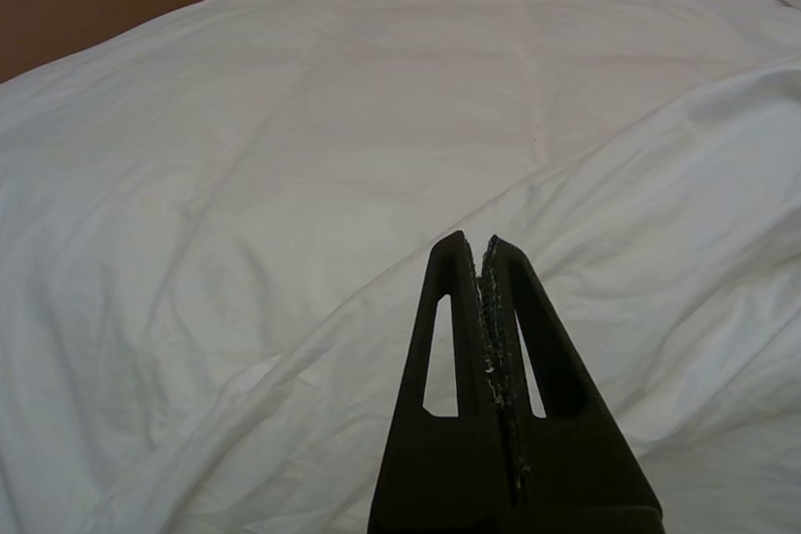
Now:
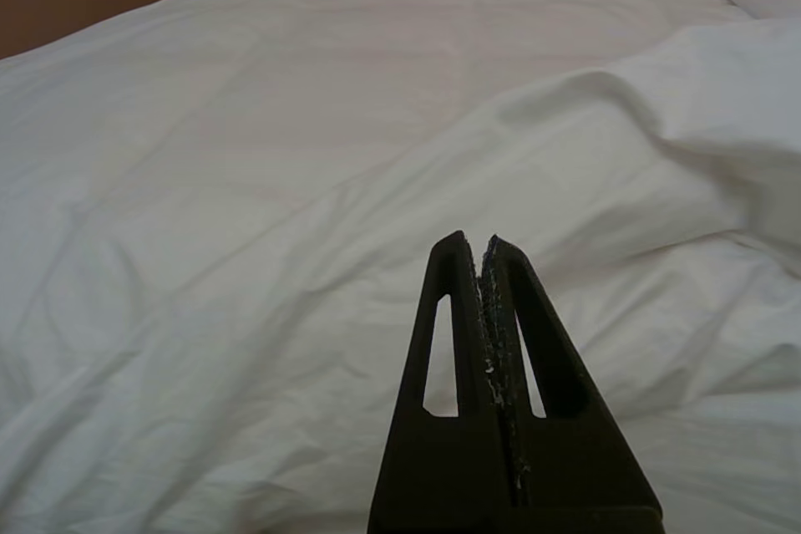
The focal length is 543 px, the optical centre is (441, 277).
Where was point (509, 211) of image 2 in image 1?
[704, 209]
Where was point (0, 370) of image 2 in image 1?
[129, 369]
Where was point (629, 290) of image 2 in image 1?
[800, 288]
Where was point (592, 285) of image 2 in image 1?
[765, 283]
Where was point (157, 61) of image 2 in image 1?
[224, 59]
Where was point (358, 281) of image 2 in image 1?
[562, 277]
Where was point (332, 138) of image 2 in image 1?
[430, 137]
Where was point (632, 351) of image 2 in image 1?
out of view
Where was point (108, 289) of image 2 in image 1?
[235, 287]
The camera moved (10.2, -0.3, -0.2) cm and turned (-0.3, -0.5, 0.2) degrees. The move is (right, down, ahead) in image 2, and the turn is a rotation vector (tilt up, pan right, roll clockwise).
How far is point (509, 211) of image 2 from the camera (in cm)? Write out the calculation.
In image 1: (704, 209)
Lens distortion: small
Without the rotation = (704, 209) rotated by (0.3, 0.5, -0.2) degrees = (710, 205)
Disparity in x = 710 - 509 = 201 px
Pixels from centre = 710 - 441 = 269 px
Depth = (focal length × move right - pixels from centre × move ahead) / disparity = (543 × 10.2 - 269 × (-0.2)) / 201 = (5538.6 - (-53.8)) / 201 = 5592.4 / 201 = 27.8 cm
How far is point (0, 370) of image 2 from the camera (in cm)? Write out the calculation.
In image 1: (129, 369)
Lens distortion: small
Without the rotation = (129, 369) rotated by (0.3, 0.5, -0.2) degrees = (136, 367)
Disparity in x = 136 - 0 = 136 px
Pixels from centre = 136 - 441 = -305 px
Depth = (focal length × move right - pixels from centre × move ahead) / disparity = (543 × 10.2 - (-305) × (-0.2)) / 136 = (5538.6 - 61) / 136 = 5477.6 / 136 = 40.3 cm
